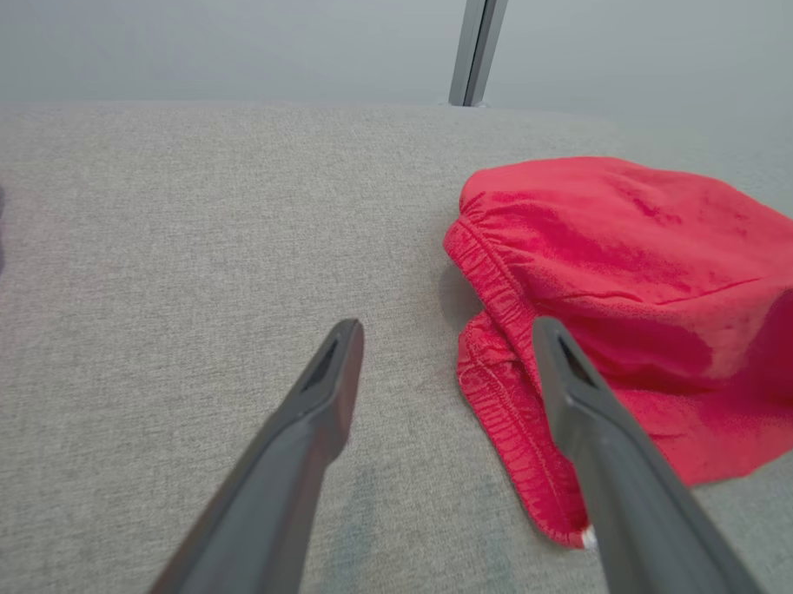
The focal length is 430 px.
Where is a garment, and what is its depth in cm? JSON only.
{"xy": [667, 265], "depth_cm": 17.6}
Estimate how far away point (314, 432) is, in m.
0.078
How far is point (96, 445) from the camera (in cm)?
15.2
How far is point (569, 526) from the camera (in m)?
0.162
